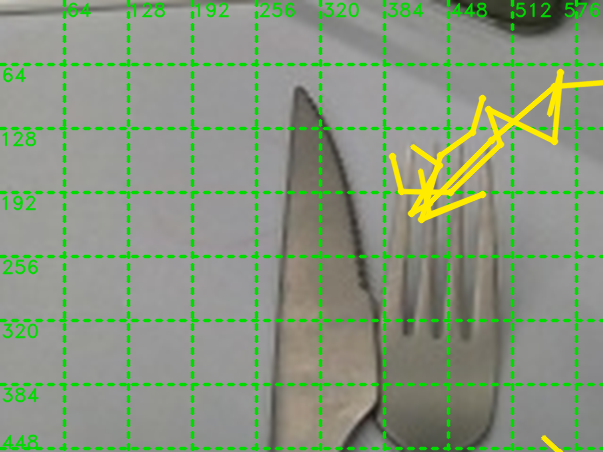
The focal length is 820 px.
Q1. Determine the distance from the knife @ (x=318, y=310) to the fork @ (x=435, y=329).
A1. 0.024 m

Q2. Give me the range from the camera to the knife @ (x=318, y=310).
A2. 0.173 m

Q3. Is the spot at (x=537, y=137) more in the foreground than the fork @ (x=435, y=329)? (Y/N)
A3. N

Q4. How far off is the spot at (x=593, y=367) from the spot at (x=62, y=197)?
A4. 0.131 m

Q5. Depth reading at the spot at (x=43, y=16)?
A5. 0.267 m

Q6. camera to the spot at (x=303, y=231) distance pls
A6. 0.188 m

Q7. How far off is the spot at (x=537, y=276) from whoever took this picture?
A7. 0.174 m

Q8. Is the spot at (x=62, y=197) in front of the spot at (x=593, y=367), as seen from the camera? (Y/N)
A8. N

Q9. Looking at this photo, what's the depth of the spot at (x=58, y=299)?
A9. 0.185 m

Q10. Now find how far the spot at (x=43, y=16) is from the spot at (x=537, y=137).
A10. 0.164 m

